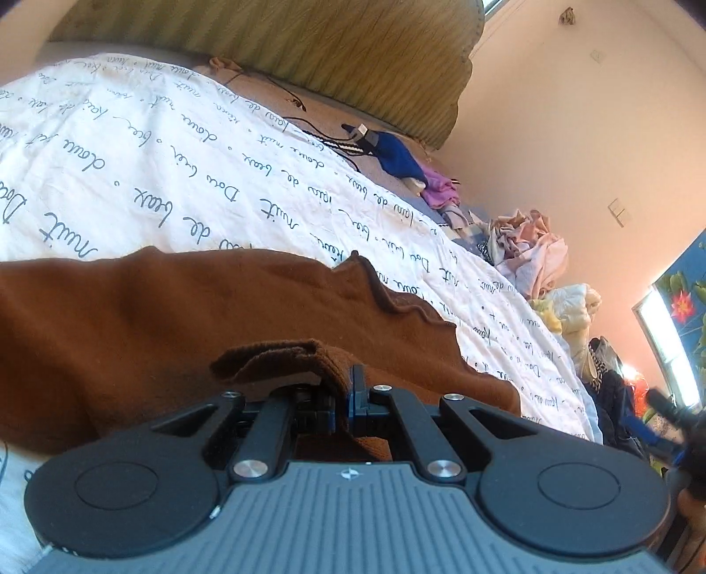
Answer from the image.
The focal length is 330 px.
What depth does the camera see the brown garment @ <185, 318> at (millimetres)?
~173 millimetres

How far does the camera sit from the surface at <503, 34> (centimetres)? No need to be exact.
~153 centimetres

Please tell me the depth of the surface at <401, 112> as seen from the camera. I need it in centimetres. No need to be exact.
~138 centimetres

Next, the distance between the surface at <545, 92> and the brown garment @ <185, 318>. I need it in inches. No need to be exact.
~96 inches

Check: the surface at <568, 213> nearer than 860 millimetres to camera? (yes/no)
No

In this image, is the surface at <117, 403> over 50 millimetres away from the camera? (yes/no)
Yes

